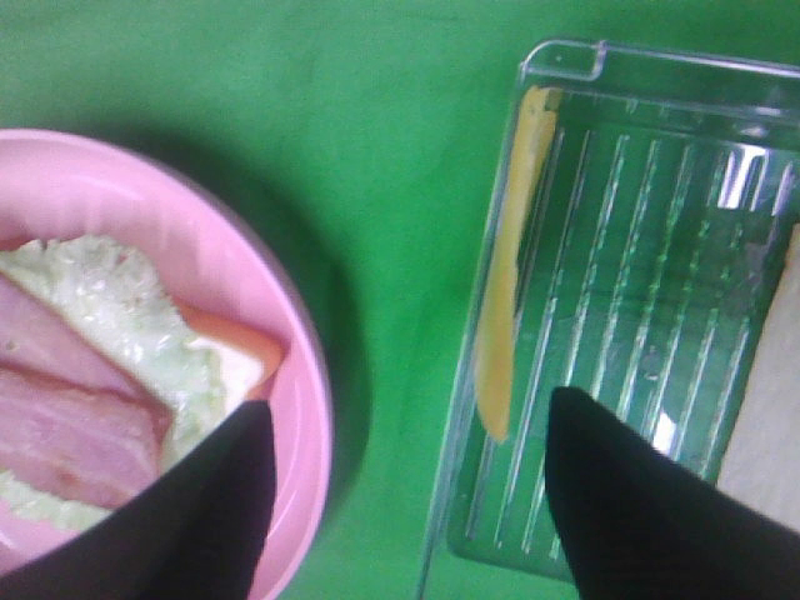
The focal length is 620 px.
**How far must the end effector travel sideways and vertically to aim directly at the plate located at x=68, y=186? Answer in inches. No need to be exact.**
5 inches to the left / 1 inch up

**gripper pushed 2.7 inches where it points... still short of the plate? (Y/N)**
Y

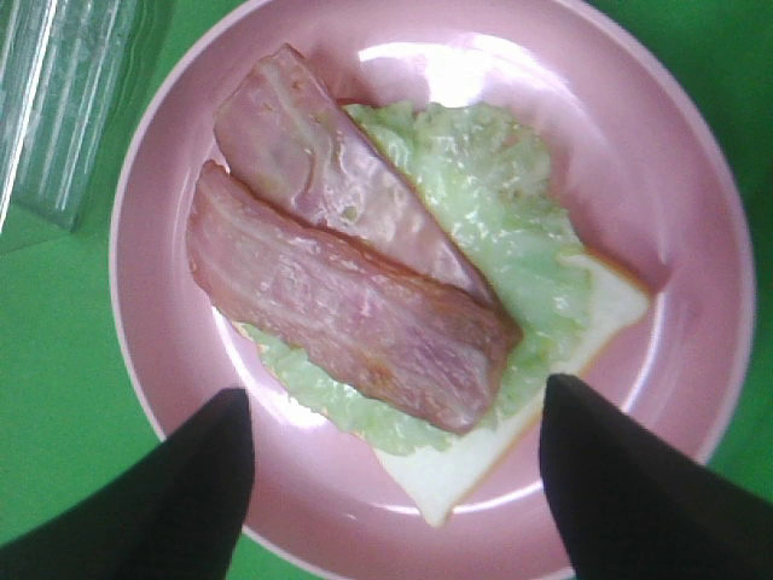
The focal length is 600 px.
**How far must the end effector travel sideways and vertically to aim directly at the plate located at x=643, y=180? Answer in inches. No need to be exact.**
3 inches to the right / 1 inch up

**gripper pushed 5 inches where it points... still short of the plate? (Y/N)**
N

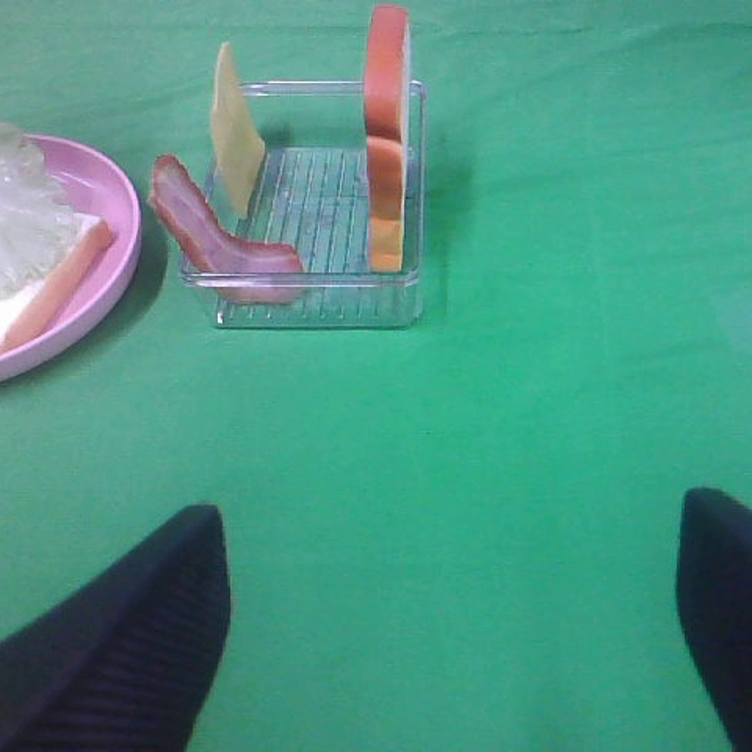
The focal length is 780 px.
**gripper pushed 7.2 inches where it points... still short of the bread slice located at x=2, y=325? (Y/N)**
Y

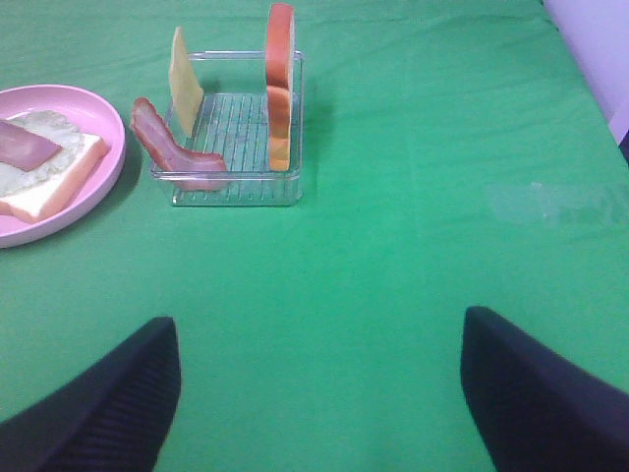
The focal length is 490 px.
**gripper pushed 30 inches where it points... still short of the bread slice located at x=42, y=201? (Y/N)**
N

